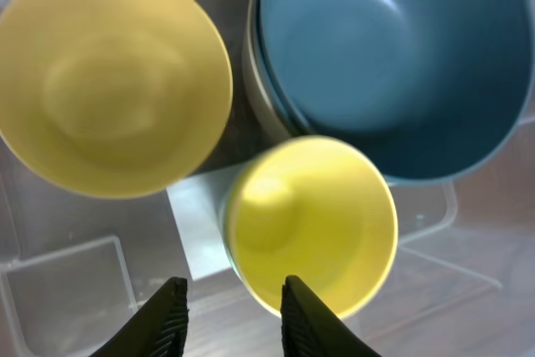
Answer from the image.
> Does moving the white label @ column 196, row 227 a short way to the left in the image take it farther from the green cup @ column 314, row 228?
yes
> If the green cup @ column 314, row 228 should be pushed away from the white label @ column 196, row 227, do the fingers go on its left or right side in the camera image?
left
